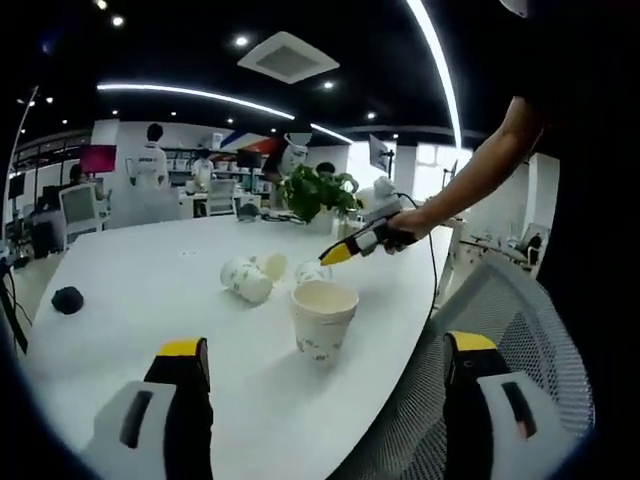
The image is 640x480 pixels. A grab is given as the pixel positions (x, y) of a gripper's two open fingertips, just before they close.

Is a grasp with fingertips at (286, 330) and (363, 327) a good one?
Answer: Yes

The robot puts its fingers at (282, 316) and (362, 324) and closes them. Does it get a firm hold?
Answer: Yes

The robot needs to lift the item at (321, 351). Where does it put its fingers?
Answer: [[283, 311], [362, 320]]

